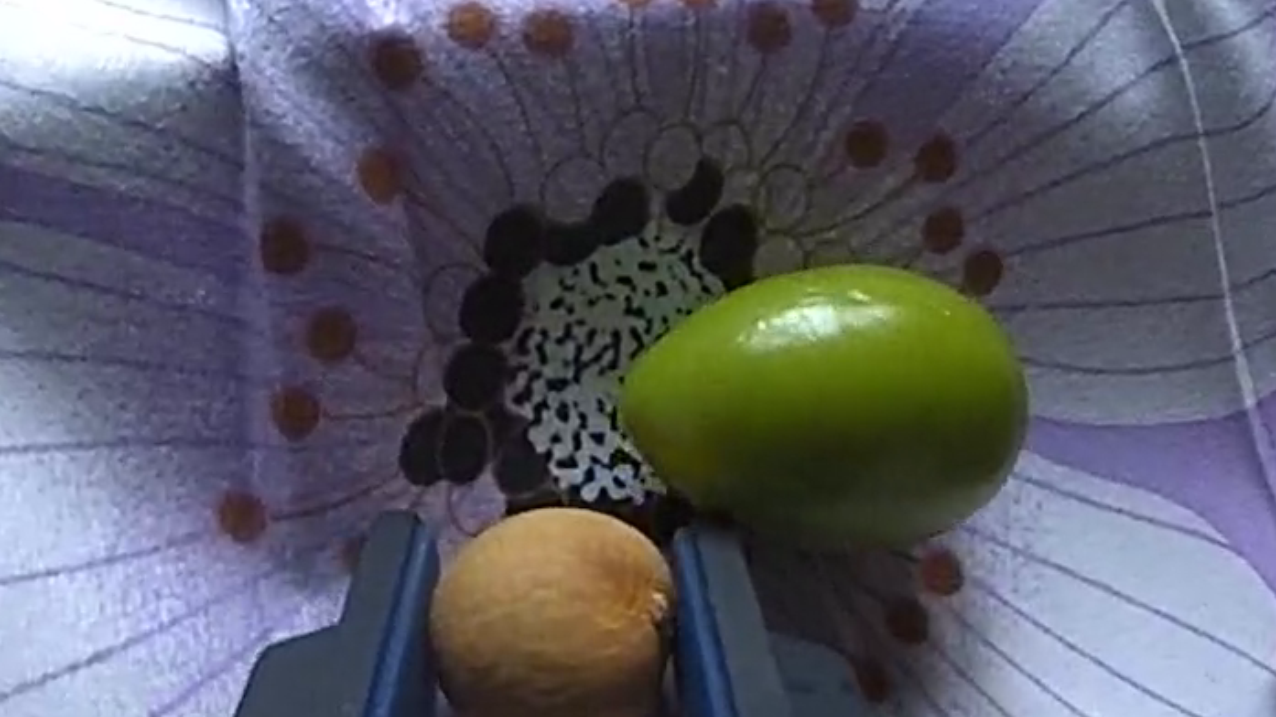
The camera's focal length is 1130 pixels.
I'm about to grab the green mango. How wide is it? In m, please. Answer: 0.030 metres
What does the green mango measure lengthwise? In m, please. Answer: 0.045 metres
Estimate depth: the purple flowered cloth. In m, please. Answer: 0.122 metres
